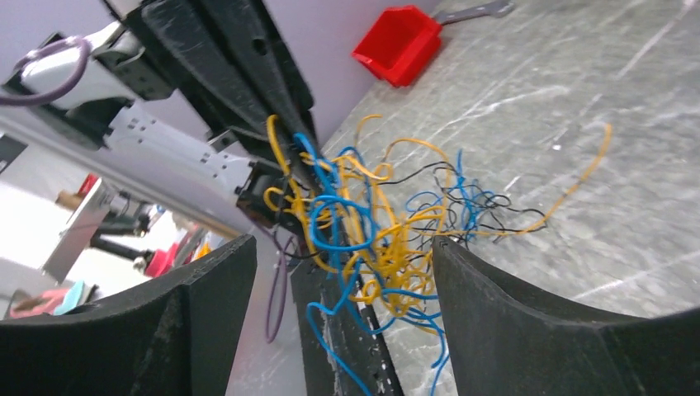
How far into the scene is the surface at x=550, y=97, counting from the camera (inches)? -> approx. 14.6 inches
Quick one: depth of the surface at x=413, y=206 (inches)? -> approx. 17.9 inches
Which is the closer of the two, the surface at x=313, y=369 or the surface at x=483, y=326? -> the surface at x=483, y=326
Where along the depth axis is the surface at x=474, y=148, counting from the camera (inches)? -> approx. 16.6 inches
How far back from the lens is the surface at x=376, y=363 (inches)? -> approx. 14.4 inches
From the viewpoint of this shot, is the surface at x=163, y=119 under 20 inches away? -> no
